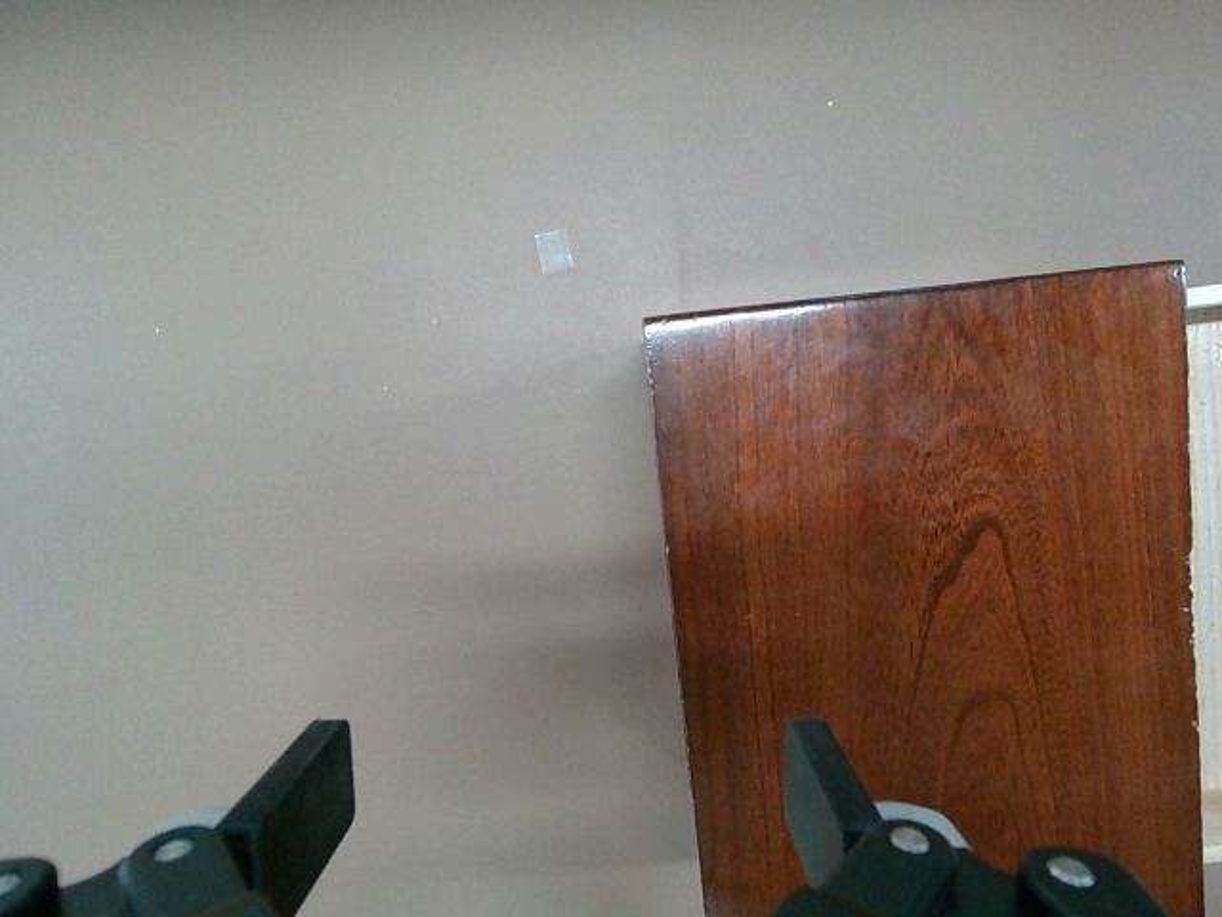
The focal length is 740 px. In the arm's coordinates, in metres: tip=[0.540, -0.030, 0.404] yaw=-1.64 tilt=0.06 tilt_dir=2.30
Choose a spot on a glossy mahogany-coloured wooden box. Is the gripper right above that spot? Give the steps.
Glossy mahogany-coloured wooden box: pixel (927, 486)
Going straight down, the gripper lands at: (625, 478)
Error right in the image ≈ 0.153 m
Error up in the image ≈ 0.024 m
Image right, in the arm's axes = (cos(yaw), sin(yaw)) = (cos(-1.64), sin(-1.64)) = (-0.069, -0.998)
Image up, in the arm's axes = (-sin(yaw), cos(yaw)) = (0.998, -0.069)
Move = error right × image right + error up × image up = 0.153 × (-0.069, -0.998) + 0.024 × (0.998, -0.069) = (0.013, -0.154) m
Target = tip + move = (0.540, -0.030) + (0.013, -0.154) = (0.553, -0.184) m
Distance to move = √(0.013² + (-0.154)²) = 0.155 m
Lined up (within 0.02 m)? 0.155 ≥ 0.02, so no
